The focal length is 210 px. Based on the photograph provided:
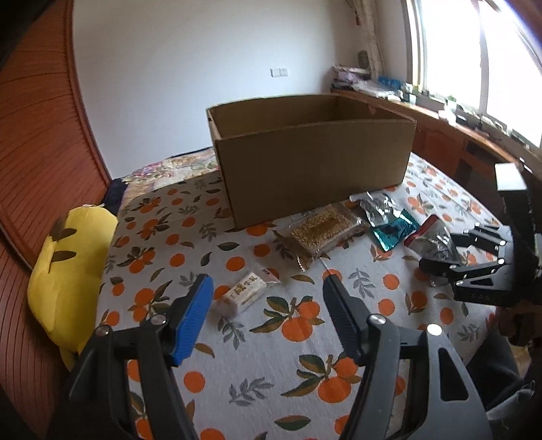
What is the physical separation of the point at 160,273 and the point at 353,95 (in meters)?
2.14

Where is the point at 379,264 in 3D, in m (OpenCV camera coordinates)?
(0.124, 0.045, 0.208)

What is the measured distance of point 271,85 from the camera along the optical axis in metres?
1.70

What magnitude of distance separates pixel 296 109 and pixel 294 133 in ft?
0.84

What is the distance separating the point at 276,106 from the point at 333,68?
2.08 m

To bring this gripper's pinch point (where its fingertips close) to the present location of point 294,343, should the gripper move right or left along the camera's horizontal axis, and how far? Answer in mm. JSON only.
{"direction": "right", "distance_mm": 22}

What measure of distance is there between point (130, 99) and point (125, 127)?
279 millimetres

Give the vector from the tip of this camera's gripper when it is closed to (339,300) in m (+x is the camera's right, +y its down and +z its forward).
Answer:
(0.034, 0.001, -0.040)

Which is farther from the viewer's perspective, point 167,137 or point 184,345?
point 167,137

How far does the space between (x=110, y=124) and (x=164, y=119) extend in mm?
570

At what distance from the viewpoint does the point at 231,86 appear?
160.6 centimetres

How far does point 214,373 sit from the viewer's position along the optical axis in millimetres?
139

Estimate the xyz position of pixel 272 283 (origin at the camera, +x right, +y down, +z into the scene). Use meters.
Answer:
(0.003, 0.058, 0.200)

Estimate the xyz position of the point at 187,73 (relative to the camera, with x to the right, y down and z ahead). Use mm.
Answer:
(-728, -1336, 1380)

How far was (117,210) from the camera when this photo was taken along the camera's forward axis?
2.271ft

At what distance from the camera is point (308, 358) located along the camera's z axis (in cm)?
14.5

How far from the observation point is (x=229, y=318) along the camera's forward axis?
0.590 feet

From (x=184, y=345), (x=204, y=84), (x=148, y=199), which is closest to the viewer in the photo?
(x=184, y=345)

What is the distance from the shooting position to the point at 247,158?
0.21m

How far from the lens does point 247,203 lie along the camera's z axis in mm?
245

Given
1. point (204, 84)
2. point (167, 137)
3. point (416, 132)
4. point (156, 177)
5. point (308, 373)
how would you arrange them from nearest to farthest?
point (308, 373) → point (156, 177) → point (416, 132) → point (204, 84) → point (167, 137)

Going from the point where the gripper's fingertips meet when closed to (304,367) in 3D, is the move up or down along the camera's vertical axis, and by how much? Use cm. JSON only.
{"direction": "down", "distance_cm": 8.2}

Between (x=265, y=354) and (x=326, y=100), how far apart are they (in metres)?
0.49

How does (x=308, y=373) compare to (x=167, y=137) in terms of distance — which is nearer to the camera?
(x=308, y=373)

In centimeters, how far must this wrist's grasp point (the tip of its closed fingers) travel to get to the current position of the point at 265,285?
6.8

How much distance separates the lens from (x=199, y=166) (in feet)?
3.48

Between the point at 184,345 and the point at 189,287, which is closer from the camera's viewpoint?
the point at 184,345
